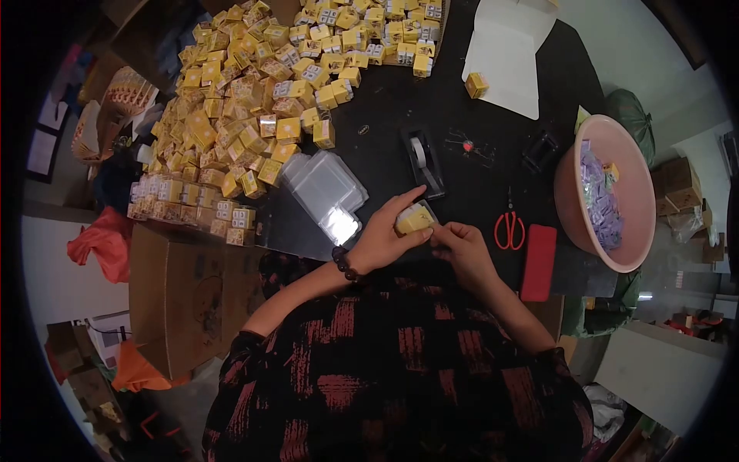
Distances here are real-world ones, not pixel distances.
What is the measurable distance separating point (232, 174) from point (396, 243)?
410 millimetres

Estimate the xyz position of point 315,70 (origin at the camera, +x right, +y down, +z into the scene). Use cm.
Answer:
(-14.8, -33.8, 40.4)

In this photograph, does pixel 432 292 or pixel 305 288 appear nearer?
pixel 432 292

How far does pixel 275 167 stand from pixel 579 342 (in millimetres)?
1389

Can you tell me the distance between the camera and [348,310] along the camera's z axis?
10.11 inches

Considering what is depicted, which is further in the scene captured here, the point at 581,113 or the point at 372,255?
the point at 581,113

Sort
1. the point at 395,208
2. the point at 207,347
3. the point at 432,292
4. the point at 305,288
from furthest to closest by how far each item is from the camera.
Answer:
the point at 207,347 > the point at 395,208 > the point at 305,288 > the point at 432,292

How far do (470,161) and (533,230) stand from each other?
203mm

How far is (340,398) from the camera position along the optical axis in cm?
18.3

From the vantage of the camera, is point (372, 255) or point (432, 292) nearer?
point (432, 292)

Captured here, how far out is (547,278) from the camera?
0.416 m

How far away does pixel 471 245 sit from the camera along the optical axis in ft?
1.064

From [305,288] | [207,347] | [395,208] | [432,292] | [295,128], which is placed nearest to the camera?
[432,292]

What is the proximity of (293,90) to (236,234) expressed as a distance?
32.8 cm

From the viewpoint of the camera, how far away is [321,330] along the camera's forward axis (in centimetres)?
23.4

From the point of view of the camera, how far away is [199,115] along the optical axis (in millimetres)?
372

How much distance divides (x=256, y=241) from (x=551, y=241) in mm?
652

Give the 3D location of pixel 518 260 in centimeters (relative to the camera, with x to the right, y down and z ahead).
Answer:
(28.7, 6.6, 45.0)

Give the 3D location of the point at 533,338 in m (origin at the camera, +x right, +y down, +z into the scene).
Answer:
(0.208, 0.152, 0.260)

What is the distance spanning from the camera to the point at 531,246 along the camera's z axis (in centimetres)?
42.8

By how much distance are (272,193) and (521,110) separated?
0.626 m

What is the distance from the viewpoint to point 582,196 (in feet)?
1.025

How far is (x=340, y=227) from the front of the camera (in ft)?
1.408
